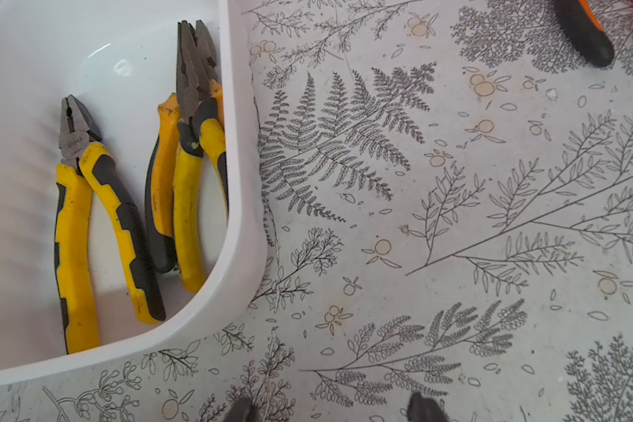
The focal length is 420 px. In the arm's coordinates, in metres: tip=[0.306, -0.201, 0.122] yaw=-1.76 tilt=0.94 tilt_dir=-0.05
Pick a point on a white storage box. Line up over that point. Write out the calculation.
White storage box: at (78, 35)
Going straight down, the gripper lands at: (392, 401)
Offset right in the picture ≈ -0.207 m
Offset up in the picture ≈ 0.218 m
Picture right, in the arm's axes = (cos(yaw), sin(yaw)) = (cos(-1.76), sin(-1.76)) = (-0.188, -0.982)
Picture up, in the arm's axes = (-sin(yaw), cos(yaw)) = (0.982, -0.188)
Move = offset right * picture right + offset up * picture up = -0.207 * (-0.188, -0.982) + 0.218 * (0.982, -0.188) = (0.253, 0.162) m
Goal = tip + move = (0.306, -0.201) + (0.253, 0.162) = (0.559, -0.039) m
Distance to move = sqrt(0.253^2 + 0.162^2) = 0.300 m
Lined up before the move (within 0.02 m)? 0.300 >= 0.02, so no
